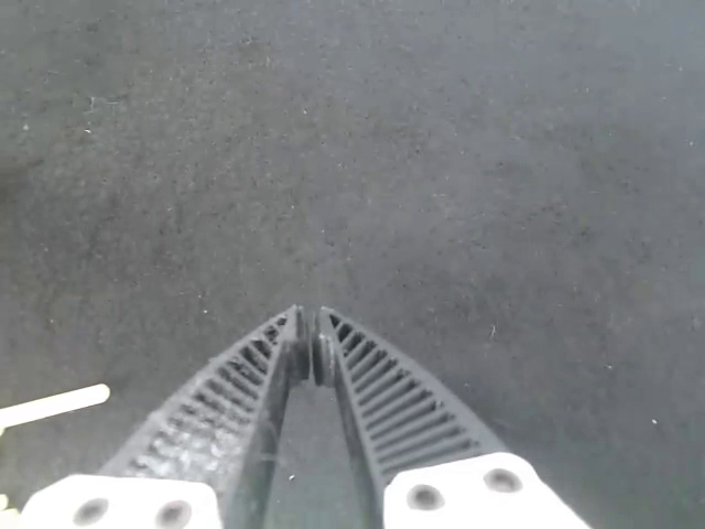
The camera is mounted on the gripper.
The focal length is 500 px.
Operator: Tell me the distance between the camera and the surface at (x=40, y=416). In inches, please.
Robot: approx. 6.5 inches
Operator: is the camera less than 20 inches away from the surface at (x=258, y=212)
Robot: yes
Operator: From this vantage point, how far off is the surface at (x=391, y=513)? In inches, please.
Robot: approx. 2.9 inches
Operator: Okay, how far behind the surface at (x=354, y=246) does the surface at (x=498, y=33) sit? In inches, please.
Robot: approx. 1.2 inches
Operator: Distance, the surface at (x=258, y=212) to the surface at (x=391, y=513)? In inches, please.
Robot: approx. 5.2 inches
Operator: Compare the depth of the surface at (x=316, y=177) and the surface at (x=150, y=440); which is closer to the camera?
Robot: the surface at (x=150, y=440)
Operator: Find the real distance, not the image one, between the surface at (x=316, y=177) and the surface at (x=354, y=246). In inches, please.
Robot: approx. 1.3 inches
